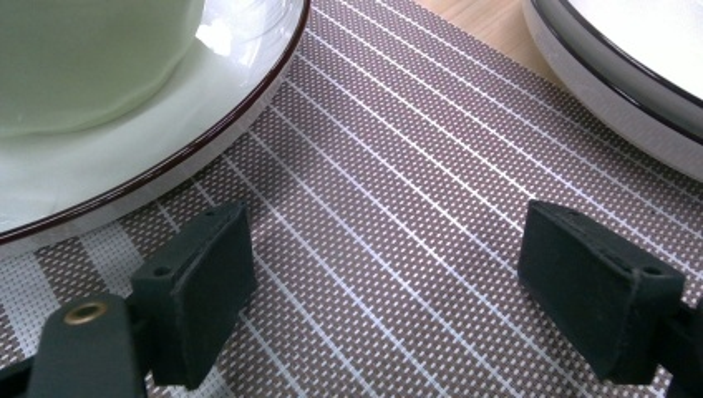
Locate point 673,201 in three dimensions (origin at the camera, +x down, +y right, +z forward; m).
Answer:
(0.001, 0.104, 0.116)

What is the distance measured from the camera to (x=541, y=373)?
3.58 inches

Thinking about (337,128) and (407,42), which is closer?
(337,128)

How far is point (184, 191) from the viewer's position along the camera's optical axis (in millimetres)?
117

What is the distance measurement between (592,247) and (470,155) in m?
0.062

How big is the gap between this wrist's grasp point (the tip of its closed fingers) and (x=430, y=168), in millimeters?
26

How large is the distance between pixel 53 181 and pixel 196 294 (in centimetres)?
9.3

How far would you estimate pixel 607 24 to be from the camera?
5.44 inches

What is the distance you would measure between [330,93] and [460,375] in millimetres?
104

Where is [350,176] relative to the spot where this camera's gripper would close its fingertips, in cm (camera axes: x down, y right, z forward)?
(-1.5, -1.0, 0.6)

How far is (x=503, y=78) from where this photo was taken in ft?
0.469

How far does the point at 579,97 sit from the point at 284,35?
0.098 meters

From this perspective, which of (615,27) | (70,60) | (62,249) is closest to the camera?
(70,60)

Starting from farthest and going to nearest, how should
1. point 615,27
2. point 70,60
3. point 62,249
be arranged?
point 615,27
point 62,249
point 70,60

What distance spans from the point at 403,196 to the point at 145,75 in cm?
8.6

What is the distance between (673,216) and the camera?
0.113 metres

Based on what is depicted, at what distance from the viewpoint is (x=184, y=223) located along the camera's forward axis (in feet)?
0.364

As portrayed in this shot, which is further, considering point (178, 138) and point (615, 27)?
point (615, 27)

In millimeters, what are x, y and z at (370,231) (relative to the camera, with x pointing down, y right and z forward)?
(10, 6, 110)

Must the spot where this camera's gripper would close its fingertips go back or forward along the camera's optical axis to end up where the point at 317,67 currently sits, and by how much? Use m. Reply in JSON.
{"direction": "forward", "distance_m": 0.032}

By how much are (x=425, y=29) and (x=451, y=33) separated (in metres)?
0.012

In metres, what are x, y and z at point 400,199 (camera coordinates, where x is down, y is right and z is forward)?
(0.000, 0.015, 0.116)

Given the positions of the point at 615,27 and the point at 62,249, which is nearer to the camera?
the point at 62,249

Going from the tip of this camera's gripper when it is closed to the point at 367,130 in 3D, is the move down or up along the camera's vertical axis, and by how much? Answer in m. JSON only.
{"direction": "up", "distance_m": 0.032}

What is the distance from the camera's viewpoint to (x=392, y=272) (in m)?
0.104

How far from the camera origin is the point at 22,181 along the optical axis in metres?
0.119

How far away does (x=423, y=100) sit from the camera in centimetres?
13.7
